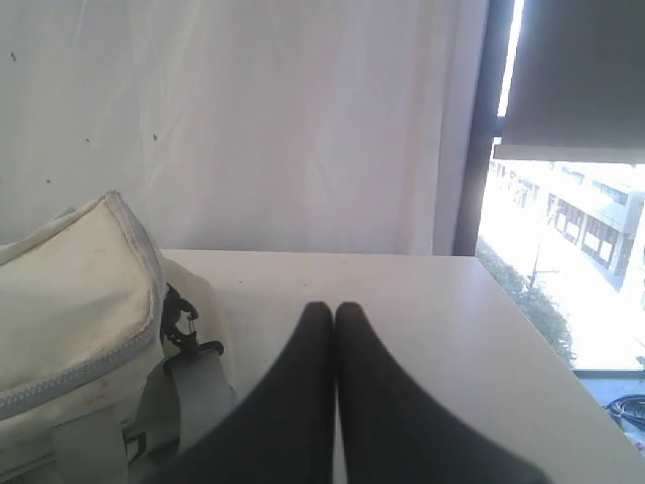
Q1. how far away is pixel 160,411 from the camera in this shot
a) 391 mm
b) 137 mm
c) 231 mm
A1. a) 391 mm

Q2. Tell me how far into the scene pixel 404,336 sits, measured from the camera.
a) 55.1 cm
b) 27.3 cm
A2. a) 55.1 cm

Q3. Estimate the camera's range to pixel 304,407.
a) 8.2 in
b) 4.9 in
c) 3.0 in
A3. c) 3.0 in

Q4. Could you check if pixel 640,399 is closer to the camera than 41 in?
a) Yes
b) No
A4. b) No

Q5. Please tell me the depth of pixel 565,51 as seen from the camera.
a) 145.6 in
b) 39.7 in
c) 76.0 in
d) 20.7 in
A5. b) 39.7 in

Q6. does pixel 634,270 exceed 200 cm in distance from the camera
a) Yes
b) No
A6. b) No

